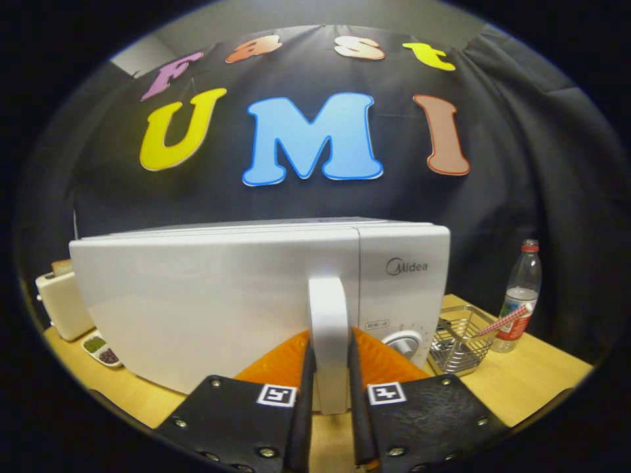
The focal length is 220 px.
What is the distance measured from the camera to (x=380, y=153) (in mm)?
448

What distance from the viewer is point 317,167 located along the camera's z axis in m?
0.458

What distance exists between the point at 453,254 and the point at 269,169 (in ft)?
1.599

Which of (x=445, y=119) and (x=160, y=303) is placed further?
(x=445, y=119)

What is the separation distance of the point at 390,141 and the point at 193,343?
548 millimetres

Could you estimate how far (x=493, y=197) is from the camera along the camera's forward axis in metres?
0.404

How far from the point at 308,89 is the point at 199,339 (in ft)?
2.095

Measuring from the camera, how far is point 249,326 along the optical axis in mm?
123

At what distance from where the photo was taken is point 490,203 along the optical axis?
40.7 cm

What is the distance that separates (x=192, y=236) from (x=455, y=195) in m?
0.529

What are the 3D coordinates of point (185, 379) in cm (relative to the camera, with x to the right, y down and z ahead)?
(-12.9, 15.1, 12.9)

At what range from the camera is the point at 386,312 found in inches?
4.96

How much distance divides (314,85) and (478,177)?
0.524 meters

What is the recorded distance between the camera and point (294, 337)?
118 mm

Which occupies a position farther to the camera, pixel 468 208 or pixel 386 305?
pixel 468 208

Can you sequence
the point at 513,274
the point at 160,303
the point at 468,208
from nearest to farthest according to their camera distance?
the point at 160,303 → the point at 513,274 → the point at 468,208

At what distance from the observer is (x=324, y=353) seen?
0.105m

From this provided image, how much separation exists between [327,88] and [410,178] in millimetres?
364

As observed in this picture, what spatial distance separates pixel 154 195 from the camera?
0.472 m

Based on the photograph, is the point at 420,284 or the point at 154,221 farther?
the point at 154,221

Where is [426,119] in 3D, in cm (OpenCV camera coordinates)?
(28.4, -36.1, 43.5)

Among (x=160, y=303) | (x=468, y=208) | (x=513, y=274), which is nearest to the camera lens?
(x=160, y=303)

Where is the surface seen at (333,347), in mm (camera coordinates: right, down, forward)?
(9, 71, 105)
